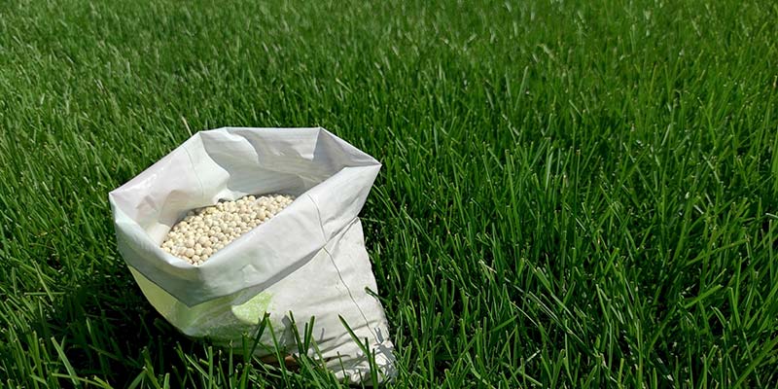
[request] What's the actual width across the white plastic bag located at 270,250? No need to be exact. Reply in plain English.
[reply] Probably around 5 in.
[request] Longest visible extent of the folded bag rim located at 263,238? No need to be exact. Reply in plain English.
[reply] Somewhere around 6 in.
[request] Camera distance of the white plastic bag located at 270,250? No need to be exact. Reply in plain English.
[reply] Around 22 in.
